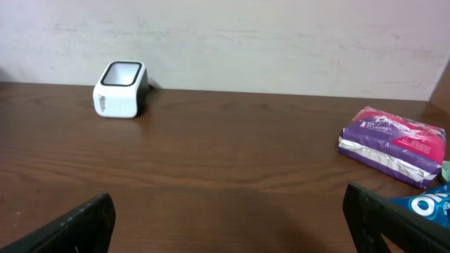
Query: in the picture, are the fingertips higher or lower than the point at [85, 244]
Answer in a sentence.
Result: In the picture, the fingertips appear higher than the point at [85, 244].
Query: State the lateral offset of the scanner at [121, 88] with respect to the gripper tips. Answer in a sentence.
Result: Lining my fingers up with the scanner at [121, 88] takes a sideways move of 20.0 centimetres to the left.
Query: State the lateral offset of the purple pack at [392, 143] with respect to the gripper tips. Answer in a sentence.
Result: Lining my fingers up with the purple pack at [392, 143] takes a sideways move of 25.3 centimetres to the right.
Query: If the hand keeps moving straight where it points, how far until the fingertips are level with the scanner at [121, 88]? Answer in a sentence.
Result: The axial distance from the jaws to the scanner at [121, 88] is 35.8 centimetres.
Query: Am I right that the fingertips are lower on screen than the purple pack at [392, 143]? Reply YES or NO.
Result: YES.
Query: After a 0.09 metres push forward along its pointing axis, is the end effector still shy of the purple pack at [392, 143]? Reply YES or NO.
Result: YES.
